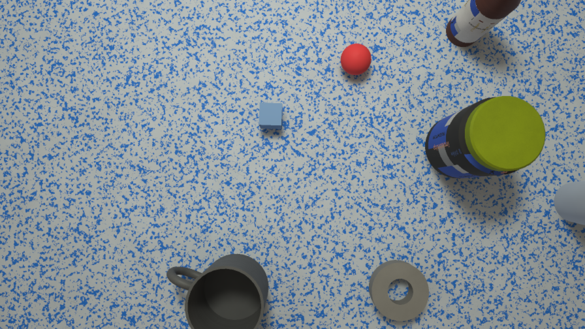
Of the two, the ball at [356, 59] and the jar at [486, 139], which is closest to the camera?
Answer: jar
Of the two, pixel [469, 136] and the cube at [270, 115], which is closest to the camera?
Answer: pixel [469, 136]
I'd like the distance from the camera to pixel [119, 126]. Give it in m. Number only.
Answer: 0.508
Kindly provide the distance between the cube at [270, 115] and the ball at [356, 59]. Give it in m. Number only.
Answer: 0.129
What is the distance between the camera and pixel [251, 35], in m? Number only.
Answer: 0.517
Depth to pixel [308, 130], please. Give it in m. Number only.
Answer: 0.508
